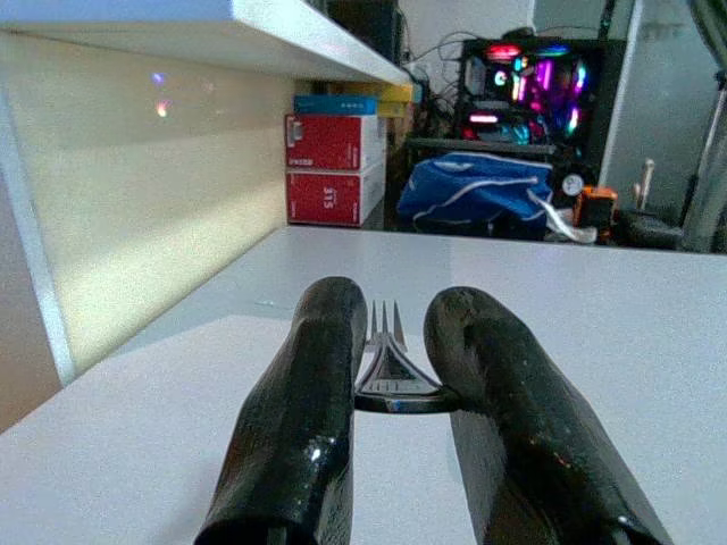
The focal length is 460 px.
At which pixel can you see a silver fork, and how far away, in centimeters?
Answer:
[385, 348], 11.3 cm
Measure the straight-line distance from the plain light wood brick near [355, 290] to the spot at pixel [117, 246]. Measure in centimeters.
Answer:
not in this picture
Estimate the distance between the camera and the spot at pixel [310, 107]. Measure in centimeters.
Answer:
91.4
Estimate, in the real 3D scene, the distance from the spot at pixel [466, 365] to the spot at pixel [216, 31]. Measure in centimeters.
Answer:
33.2
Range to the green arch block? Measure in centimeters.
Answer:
not in the image
